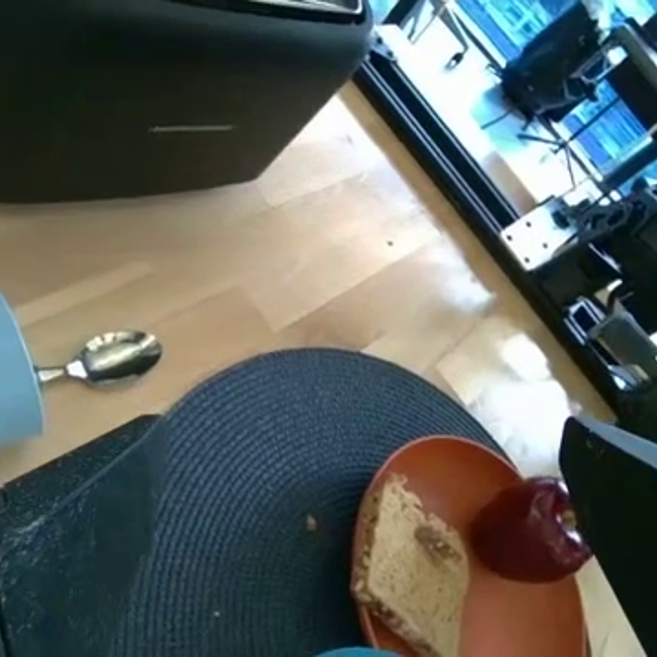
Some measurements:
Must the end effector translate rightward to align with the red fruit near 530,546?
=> yes
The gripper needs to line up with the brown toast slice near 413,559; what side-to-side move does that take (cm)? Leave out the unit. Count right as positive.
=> 5.6
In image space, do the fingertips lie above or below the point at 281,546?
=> above
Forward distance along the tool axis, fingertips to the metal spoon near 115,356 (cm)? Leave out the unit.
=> 22.4
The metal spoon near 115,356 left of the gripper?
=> yes
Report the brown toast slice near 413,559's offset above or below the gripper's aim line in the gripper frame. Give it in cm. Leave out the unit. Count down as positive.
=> 20.4
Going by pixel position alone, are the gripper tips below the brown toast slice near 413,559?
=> no
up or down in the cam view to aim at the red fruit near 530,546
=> down
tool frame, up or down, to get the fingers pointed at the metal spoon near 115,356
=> down
